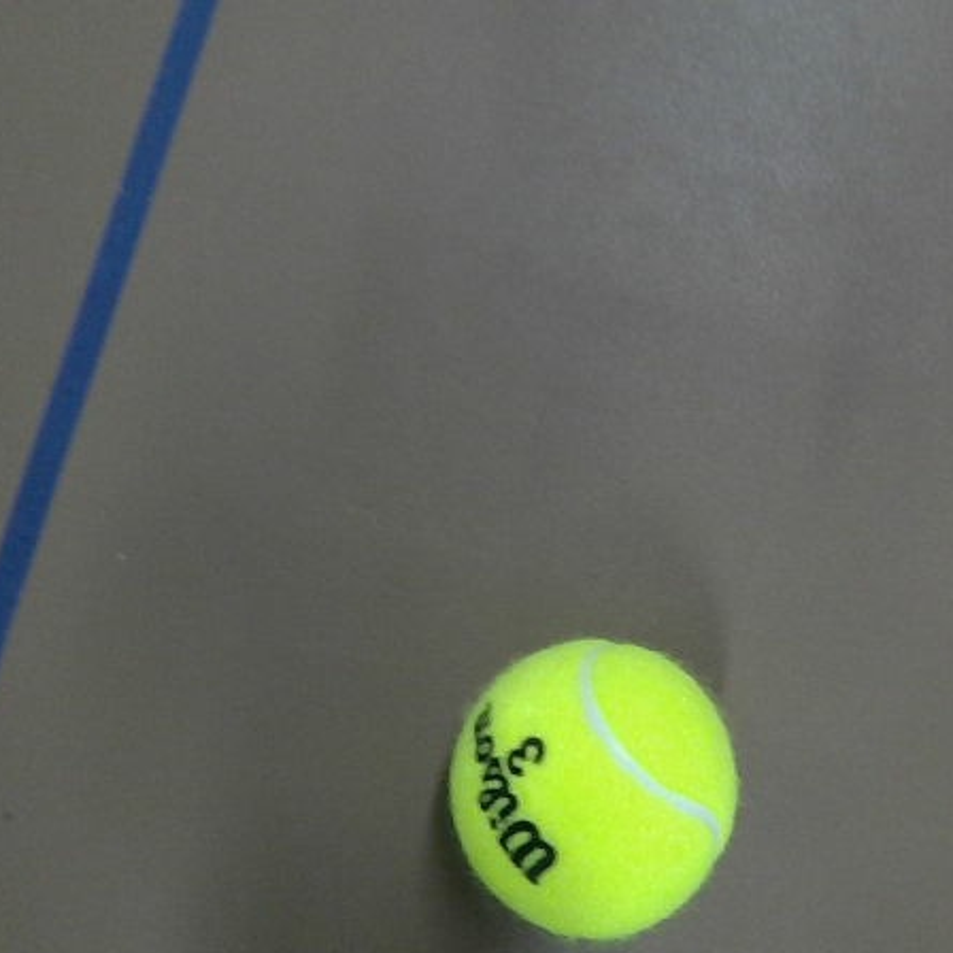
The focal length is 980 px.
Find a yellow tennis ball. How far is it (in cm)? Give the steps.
Position in the image: (594, 777)
Edge pixels: (491, 684), (697, 891)
Size in the image = √((697 - 491)² + (891 - 684)²) = 292 px
True size ≈ 6.2 cm
Distance from the camera = focal length × true size / size in the image = 980 × 6.2 / 292 = 20.8 cm
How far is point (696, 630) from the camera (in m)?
0.253
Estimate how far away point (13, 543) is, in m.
0.251
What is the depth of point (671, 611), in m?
0.253
